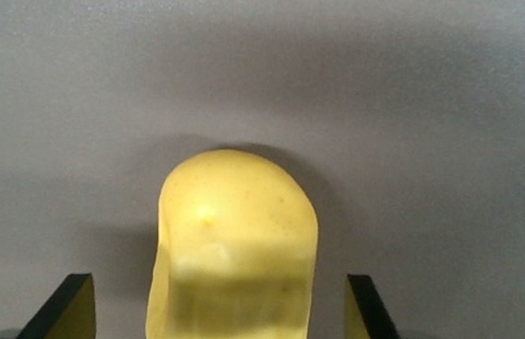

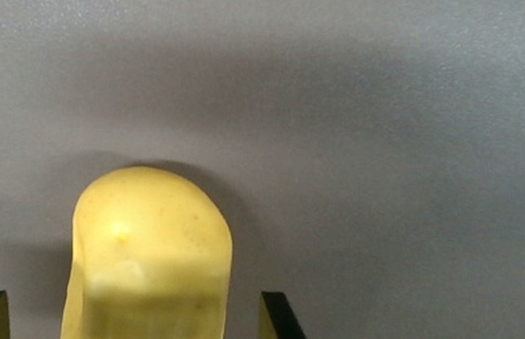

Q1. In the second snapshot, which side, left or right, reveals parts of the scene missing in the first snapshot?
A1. right

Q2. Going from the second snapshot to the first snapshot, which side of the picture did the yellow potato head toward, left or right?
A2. right

